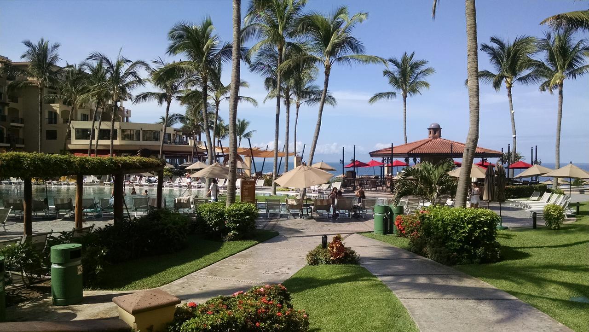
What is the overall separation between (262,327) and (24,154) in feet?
20.7

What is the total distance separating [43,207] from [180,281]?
11.4 m

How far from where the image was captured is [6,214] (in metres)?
13.1

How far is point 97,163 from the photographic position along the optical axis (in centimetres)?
980

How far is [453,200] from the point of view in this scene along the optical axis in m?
16.9

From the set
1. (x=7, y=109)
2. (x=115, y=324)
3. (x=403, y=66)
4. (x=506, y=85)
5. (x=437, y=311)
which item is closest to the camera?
(x=115, y=324)

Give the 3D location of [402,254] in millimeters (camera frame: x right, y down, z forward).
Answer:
(2651, 2173, 9742)

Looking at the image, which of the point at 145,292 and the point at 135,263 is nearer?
the point at 145,292

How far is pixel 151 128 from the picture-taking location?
2208 inches

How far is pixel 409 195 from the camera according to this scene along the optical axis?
629 inches

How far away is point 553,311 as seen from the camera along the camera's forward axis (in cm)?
566

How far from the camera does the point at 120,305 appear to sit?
4.11m

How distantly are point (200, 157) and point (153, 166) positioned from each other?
167 feet

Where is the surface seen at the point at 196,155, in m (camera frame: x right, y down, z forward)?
(-14.02, -1.45, 57.09)

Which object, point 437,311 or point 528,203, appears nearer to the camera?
point 437,311

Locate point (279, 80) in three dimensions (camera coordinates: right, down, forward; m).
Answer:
(-0.91, -5.08, 23.62)

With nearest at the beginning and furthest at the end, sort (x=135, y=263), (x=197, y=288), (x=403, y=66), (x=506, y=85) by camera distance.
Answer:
(x=197, y=288), (x=135, y=263), (x=506, y=85), (x=403, y=66)

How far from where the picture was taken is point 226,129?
69.1 m

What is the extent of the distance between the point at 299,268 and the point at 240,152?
30.4 meters

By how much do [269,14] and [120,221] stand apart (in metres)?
16.5

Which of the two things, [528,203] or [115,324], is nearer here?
[115,324]

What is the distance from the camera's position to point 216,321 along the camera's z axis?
406 cm

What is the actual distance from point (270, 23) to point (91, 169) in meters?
15.8
